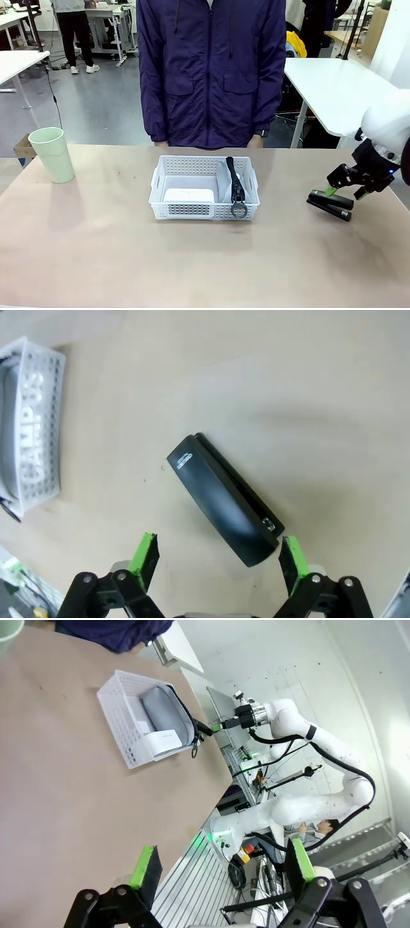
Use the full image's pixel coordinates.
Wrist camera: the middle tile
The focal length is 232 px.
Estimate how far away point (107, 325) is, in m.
0.218
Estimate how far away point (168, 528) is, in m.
0.240
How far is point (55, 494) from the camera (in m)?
0.274
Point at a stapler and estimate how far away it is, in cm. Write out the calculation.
Position in the image: (225, 502)
Edges: (178, 445), (271, 553)
Span in the image = √((271 - 178)² + (553 - 445)²) = 143 px
True span ≈ 10.9 cm
Distance from the camera = focal length · true span / span in the image = 232 · 10.9 / 143 = 17.7 cm
